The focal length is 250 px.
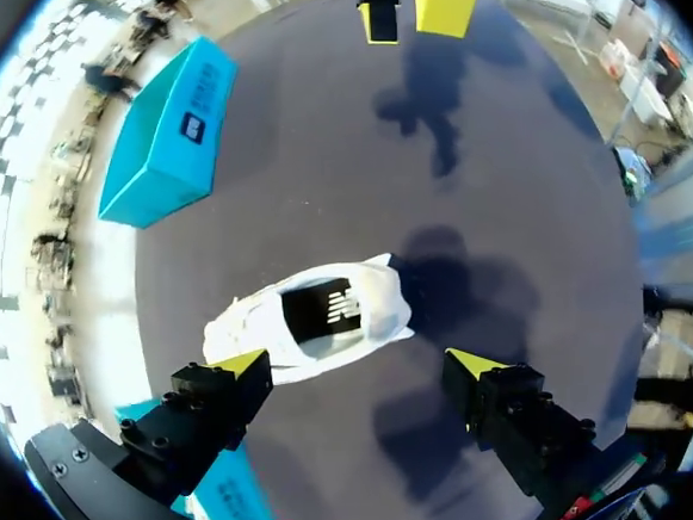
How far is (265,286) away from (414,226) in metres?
0.208

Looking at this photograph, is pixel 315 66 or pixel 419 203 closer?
pixel 419 203

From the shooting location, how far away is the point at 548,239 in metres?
0.221

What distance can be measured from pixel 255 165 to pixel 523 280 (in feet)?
1.317

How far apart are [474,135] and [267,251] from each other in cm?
31.2

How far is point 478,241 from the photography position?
0.249m

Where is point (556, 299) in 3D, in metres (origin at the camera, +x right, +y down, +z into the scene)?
(0.237, 0.047, 0.211)

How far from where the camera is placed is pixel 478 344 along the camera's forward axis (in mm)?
237

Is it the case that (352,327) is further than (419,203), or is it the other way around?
(419,203)

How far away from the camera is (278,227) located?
332 millimetres

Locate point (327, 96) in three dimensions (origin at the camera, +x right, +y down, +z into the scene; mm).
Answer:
(-33, -256, 334)

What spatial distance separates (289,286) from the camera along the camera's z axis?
0.223m

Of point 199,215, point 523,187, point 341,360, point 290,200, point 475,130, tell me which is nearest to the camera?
point 341,360

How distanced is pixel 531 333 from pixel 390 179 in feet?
0.808

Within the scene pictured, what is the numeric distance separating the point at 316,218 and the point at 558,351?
34.4 cm

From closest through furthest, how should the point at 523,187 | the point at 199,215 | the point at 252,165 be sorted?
the point at 523,187, the point at 252,165, the point at 199,215

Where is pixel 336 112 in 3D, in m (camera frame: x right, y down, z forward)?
(-0.016, -0.215, 0.324)

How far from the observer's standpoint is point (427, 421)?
0.243 metres

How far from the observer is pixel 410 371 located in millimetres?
258

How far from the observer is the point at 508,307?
9.09 inches

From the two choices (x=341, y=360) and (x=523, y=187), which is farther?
(x=523, y=187)

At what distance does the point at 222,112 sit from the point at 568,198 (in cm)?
60.6

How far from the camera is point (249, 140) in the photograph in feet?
1.226
